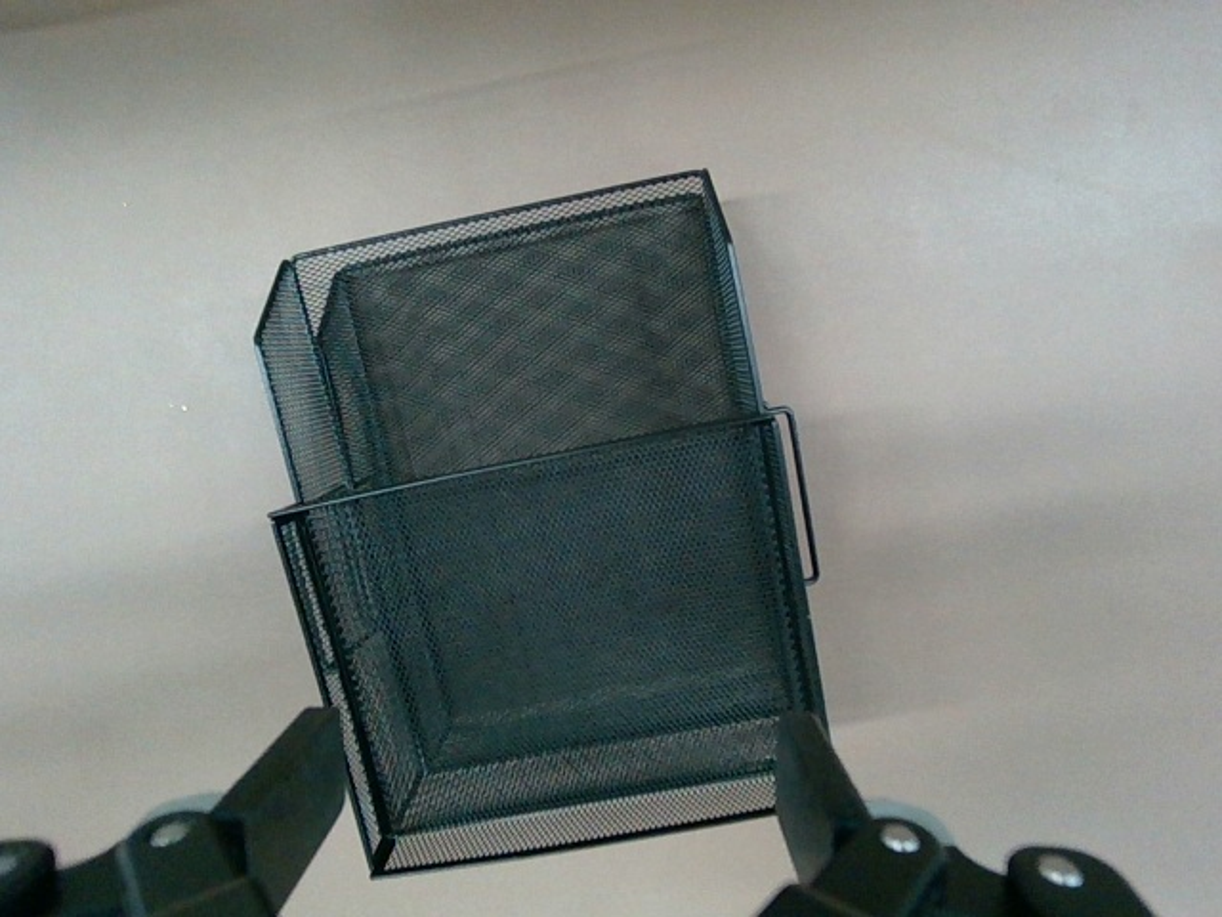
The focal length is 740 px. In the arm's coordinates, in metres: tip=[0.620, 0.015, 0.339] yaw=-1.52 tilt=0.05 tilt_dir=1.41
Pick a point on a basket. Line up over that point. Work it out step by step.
Basket: at (541, 553)
Going straight down, the gripper lands at: (617, 497)
Gap right in the image ~ -0.052 m
Gap up in the image ~ -0.038 m
Image right, in the arm's axes = (cos(yaw), sin(yaw)) = (cos(-1.52), sin(-1.52)) = (0.051, -0.999)
Image up, in the arm's axes = (-sin(yaw), cos(yaw)) = (0.999, 0.051)
Move = gap right * image right + gap up * image up = -0.052 * (0.051, -0.999) + (-0.038) * (0.999, 0.051) = (-0.041, 0.050) m
Goal = tip + move = (0.620, 0.015) + (-0.041, 0.050) = (0.579, 0.065) m
Length of the move = sqrt((-0.041)**2 + 0.050**2) = 0.065 m
Lined up to begin with (within 0.02 m)? 0.065 >= 0.02, so no
